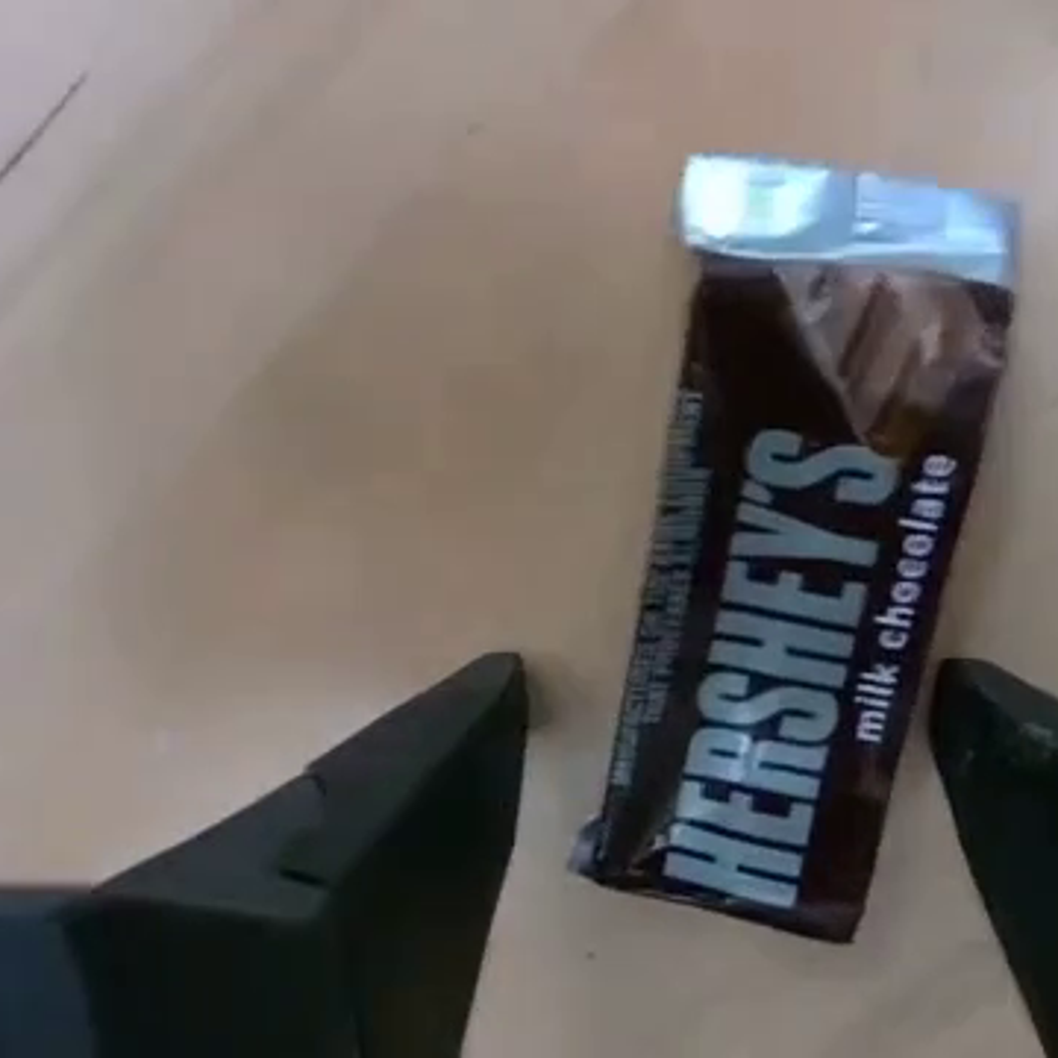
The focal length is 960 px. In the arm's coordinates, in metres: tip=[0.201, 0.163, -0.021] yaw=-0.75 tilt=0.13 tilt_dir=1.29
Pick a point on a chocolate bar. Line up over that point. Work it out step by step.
Chocolate bar: pixel (803, 674)
Where the gripper would land: (749, 702)
Offset right in the picture ≈ 0.005 m
Offset up in the picture ≈ 0.009 m
Picture right, in the arm's axes = (cos(yaw), sin(yaw)) = (cos(-0.75), sin(-0.75)) = (0.732, -0.682)
Picture up, in the arm's axes = (-sin(yaw), cos(yaw)) = (0.682, 0.732)
Move = offset right · picture right + offset up · picture up = 0.005 · (0.732, -0.682) + 0.009 · (0.682, 0.732) = (0.010, 0.003) m
New position = tip + move = (0.201, 0.163) + (0.010, 0.003) = (0.211, 0.166) m
Length of the move = √(0.010² + 0.003²) = 0.010 m
Already lined up (within 0.02 m)? 0.010 < 0.02, so yes
